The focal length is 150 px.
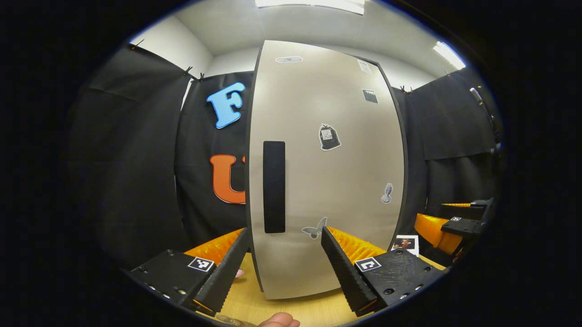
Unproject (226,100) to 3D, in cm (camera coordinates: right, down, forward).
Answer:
(-37.9, -42.3, 72.4)

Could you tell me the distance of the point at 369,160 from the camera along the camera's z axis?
10.27 inches

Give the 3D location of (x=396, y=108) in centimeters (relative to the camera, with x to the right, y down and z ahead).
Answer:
(27.0, -16.0, 27.8)

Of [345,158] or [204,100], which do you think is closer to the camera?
[345,158]

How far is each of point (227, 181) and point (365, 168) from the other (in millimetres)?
623

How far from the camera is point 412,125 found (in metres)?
0.761

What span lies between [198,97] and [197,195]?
691mm

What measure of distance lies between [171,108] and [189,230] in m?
0.828

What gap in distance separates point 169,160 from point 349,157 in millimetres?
829

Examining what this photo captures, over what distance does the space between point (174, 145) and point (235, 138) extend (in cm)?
37.1

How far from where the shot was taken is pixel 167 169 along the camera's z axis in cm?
57.3

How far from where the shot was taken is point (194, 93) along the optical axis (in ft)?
2.296

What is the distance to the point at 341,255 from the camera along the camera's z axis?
0.285ft

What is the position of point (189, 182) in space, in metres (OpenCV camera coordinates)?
(-0.546, 0.118, 0.649)

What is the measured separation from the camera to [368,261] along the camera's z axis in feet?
0.217

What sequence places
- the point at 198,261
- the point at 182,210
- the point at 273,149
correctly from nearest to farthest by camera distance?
the point at 198,261
the point at 273,149
the point at 182,210

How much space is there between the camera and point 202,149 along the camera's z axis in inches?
26.94

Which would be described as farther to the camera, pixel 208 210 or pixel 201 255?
pixel 208 210

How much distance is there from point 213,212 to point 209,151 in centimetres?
36.7

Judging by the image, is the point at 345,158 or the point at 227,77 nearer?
the point at 345,158

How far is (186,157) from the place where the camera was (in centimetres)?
65.6

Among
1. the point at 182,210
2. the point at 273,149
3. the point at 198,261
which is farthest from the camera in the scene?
the point at 182,210

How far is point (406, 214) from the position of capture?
2.227 feet
